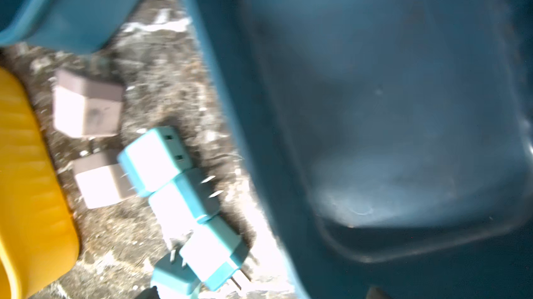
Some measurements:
Up or down relative to the camera picture to get the arm pointing at the light blue plug at (153, 158)? Return JSON.
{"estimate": "up"}
How far laterally do the gripper fingers have to travel to be aligned with the light blue plug at (153, 158), in centimeters? Return JSON. Use signs: + is left.
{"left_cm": 8.6}
Camera distance of the light blue plug at (153, 158), in centimeters? Return JSON.
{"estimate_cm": 17.1}
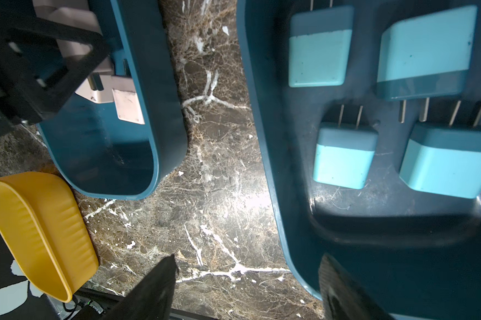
Up or down relative to the camera picture to get the arm pointing at the light blue cube plug at (321, 29)? Return JSON.
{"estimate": "up"}
How far laterally do the gripper fingers have to travel to be aligned with the light blue cube plug at (321, 29), in centimeters? Return JSON. Count left as positive.
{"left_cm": -5.2}
Camera distance of the light blue cube plug at (321, 29), in centimeters? Return JSON.
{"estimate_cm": 12.8}
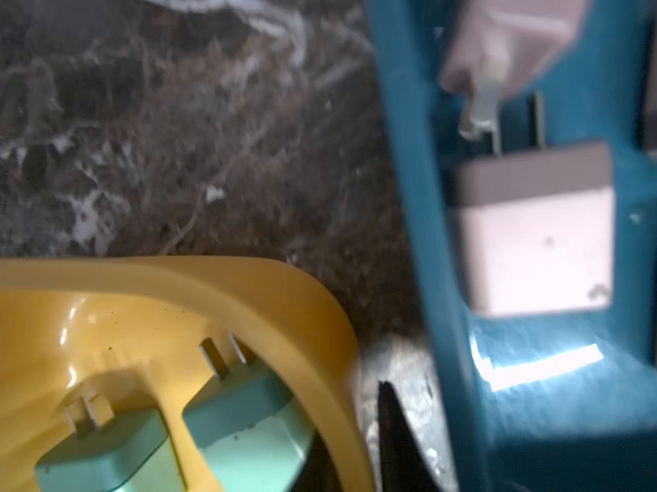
How far laterally do the gripper fingers have to travel to be aligned with the yellow tray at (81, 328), in centimeters? Return JSON. Count left as positive.
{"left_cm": 12.7}
Camera distance of the yellow tray, in centimeters? Return JSON.
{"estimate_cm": 12.6}
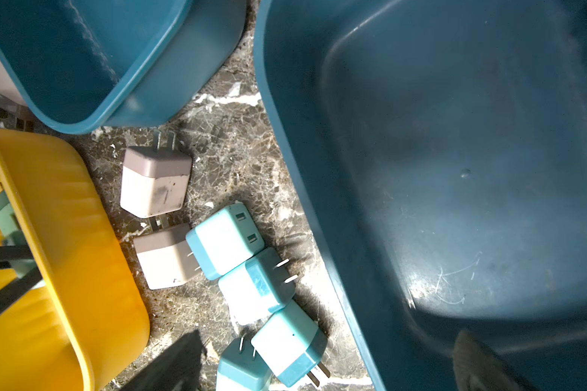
How far laterally do the gripper fingers have to travel to be aligned with the yellow tray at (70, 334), in centimeters? Return JSON. Positive means left.
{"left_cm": 19.1}
Camera distance of the yellow tray, in centimeters? Return JSON.
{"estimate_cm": 18.9}
